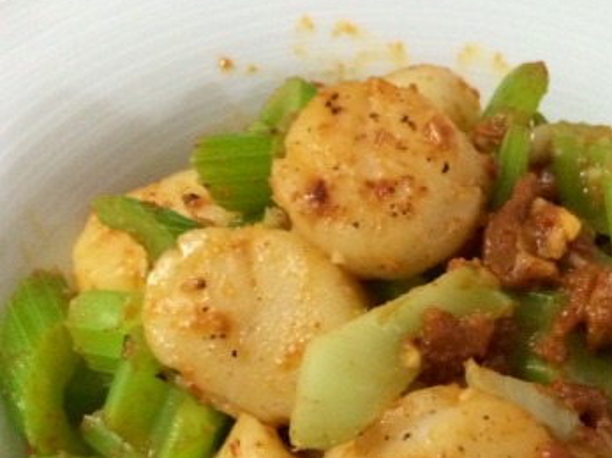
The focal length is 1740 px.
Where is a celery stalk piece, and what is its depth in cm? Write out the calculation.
Position in the image: (378, 356)
Edge pixels: (291, 428), (484, 268)
Size in pixels = sqrt((484 - 291)**2 + (428 - 268)**2) = 251 px
True size ~ 4.1 cm
Depth = focal length * true size / size in pixels = 1740 * 4.1 / 251 = 28.4 cm
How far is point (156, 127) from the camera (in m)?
0.355
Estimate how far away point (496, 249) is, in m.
0.305
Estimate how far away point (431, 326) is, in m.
0.287
